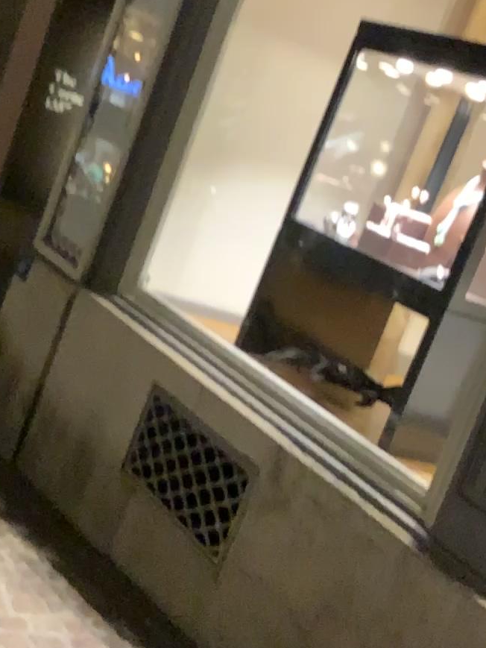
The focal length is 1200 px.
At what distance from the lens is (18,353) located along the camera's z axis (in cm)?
470

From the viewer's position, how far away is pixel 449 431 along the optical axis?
321 centimetres

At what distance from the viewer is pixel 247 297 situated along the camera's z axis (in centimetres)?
439

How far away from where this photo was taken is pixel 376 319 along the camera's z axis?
4.53m

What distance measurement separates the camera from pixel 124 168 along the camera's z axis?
14.7 ft

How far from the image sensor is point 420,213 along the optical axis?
4.49 metres

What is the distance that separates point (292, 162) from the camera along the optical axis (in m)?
4.51

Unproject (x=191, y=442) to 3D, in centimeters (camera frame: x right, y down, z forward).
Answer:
(-16, 37, 374)

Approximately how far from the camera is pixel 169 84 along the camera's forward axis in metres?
4.34

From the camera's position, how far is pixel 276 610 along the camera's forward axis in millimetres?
3219

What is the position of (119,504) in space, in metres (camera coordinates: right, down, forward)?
(-0.41, 0.60, 3.99)
